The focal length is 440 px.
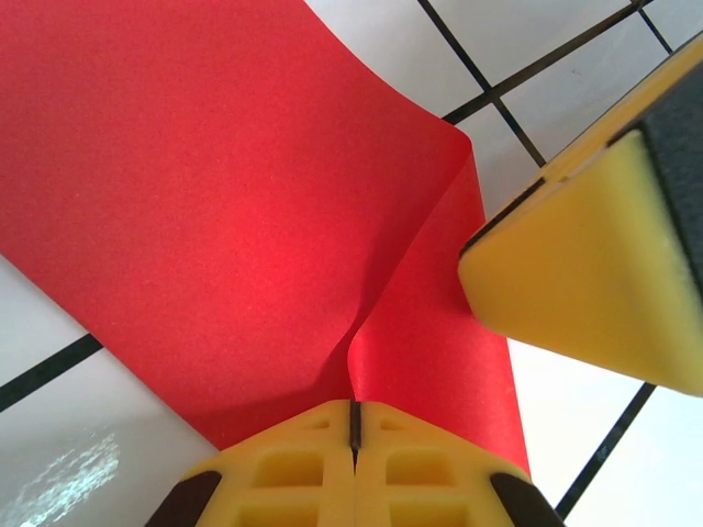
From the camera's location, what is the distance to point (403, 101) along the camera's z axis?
0.409ft

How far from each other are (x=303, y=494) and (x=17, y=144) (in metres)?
0.089

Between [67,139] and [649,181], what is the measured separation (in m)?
0.106

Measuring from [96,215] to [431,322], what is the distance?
0.078 metres

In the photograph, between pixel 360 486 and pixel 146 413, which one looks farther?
pixel 146 413

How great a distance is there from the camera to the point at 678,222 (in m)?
0.051

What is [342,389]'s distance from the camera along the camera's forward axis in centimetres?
9.8

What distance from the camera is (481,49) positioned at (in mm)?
142

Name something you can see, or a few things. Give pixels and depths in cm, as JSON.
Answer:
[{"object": "sheet", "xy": [198, 187], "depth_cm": 9.9}]

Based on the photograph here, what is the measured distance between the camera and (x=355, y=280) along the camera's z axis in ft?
0.346

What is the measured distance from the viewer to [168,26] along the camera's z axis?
0.106 meters

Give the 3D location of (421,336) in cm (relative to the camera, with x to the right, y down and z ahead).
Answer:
(1.7, 1.7, 10.4)

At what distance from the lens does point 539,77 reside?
148 mm

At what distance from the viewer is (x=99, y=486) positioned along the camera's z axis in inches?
3.14

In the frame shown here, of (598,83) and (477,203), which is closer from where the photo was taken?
(477,203)

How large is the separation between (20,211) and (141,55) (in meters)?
0.045

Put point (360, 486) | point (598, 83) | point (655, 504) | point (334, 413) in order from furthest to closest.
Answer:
point (598, 83), point (655, 504), point (334, 413), point (360, 486)

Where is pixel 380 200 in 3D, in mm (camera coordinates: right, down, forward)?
(8, -17, 113)
